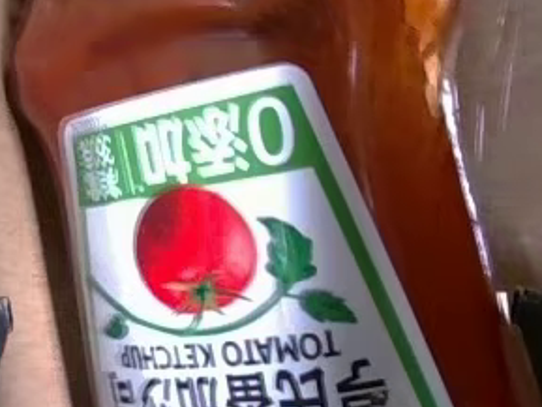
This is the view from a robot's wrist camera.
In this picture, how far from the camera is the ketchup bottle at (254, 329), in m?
Roughly 0.093 m.

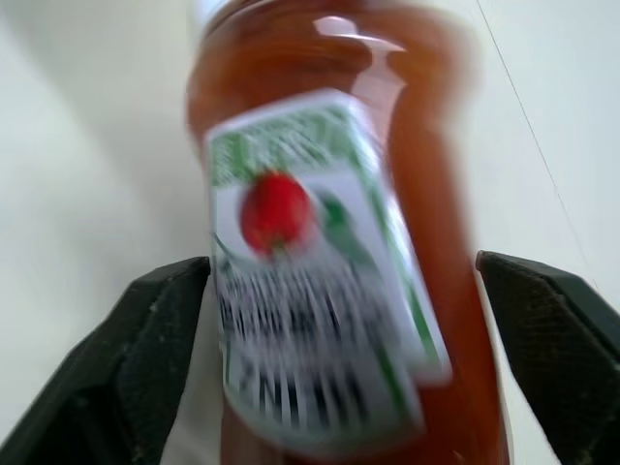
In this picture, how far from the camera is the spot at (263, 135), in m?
Roughly 0.072 m.

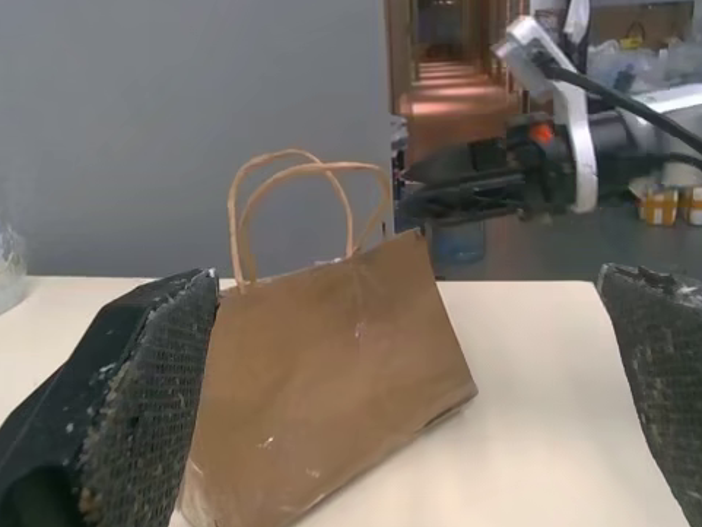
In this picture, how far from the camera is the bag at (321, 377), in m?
Roughly 0.383 m.

